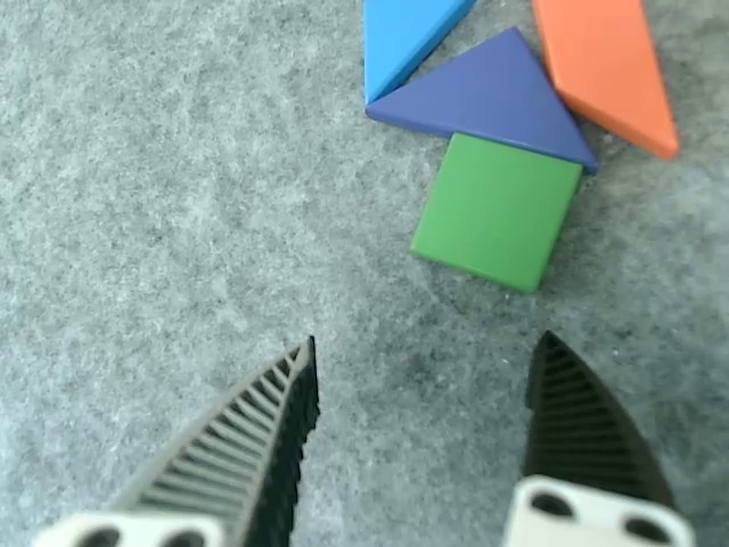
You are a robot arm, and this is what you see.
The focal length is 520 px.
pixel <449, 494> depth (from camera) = 0.126m.
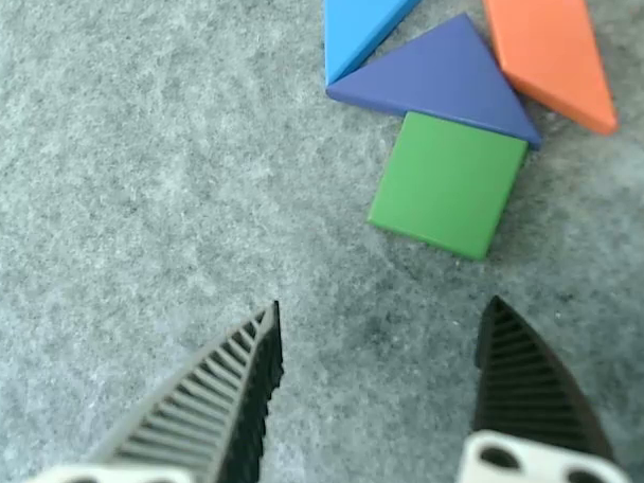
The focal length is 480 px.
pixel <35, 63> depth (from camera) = 0.176m.
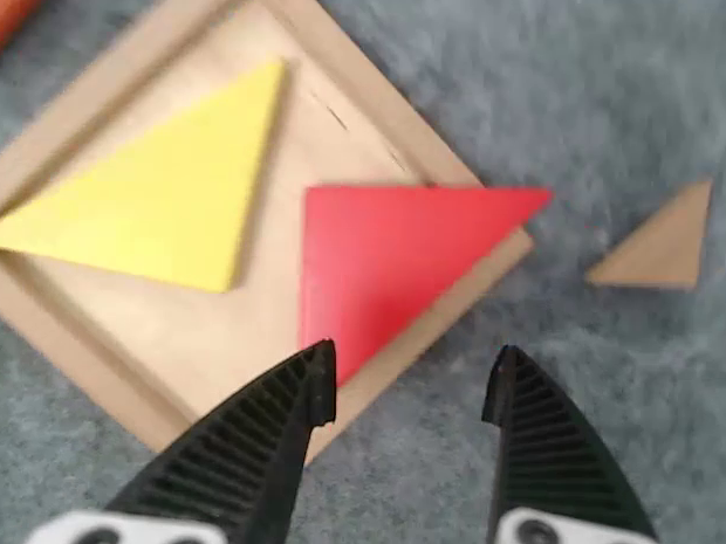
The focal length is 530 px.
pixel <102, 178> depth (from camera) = 0.144m.
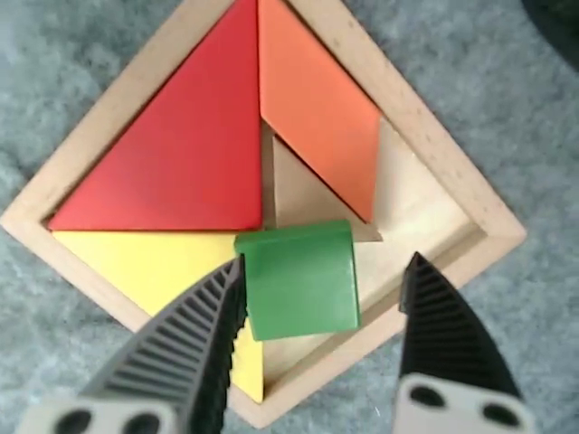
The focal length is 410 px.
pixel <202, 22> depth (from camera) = 0.100m.
